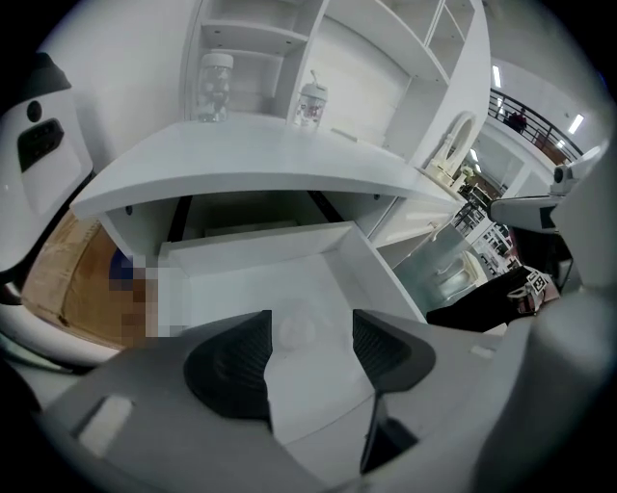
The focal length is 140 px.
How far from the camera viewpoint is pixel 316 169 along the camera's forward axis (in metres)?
0.13

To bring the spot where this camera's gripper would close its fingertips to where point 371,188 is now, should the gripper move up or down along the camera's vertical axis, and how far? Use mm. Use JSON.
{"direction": "up", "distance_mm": 120}

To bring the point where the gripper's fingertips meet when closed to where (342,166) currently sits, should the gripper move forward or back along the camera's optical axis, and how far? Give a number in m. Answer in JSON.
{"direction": "forward", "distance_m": 0.052}

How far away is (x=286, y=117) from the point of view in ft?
1.08

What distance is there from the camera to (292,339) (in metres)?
0.20

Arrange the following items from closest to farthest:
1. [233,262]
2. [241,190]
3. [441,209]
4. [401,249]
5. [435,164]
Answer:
[241,190]
[233,262]
[441,209]
[401,249]
[435,164]

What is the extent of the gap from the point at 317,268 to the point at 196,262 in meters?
0.22

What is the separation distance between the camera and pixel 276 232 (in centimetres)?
22.8

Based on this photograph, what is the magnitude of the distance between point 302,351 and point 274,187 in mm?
223

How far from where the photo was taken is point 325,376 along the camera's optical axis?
17.1 cm

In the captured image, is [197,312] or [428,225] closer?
[197,312]

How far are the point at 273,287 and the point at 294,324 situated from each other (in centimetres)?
7.2

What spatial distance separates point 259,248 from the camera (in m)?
0.23

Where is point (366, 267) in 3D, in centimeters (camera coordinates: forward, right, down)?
(27.6, 11.1, 4.7)

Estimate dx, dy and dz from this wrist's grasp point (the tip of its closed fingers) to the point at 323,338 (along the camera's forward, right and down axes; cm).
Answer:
(9.9, 1.3, 10.0)

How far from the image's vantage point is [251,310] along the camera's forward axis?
8.19 inches

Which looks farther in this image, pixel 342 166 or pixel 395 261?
pixel 395 261

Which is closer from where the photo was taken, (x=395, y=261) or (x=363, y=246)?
(x=363, y=246)

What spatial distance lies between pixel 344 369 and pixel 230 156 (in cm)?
30.9

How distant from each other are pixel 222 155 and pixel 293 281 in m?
0.22

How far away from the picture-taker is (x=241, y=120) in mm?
256

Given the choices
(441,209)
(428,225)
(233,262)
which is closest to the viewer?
(233,262)

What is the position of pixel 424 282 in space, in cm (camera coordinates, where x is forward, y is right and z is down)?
(137.1, 128.9, 44.4)

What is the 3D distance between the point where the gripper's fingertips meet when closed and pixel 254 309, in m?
0.15

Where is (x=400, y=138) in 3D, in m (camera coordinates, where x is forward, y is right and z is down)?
(0.640, 0.510, -0.601)

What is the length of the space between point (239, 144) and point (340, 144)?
246mm

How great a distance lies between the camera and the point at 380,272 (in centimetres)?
25.0
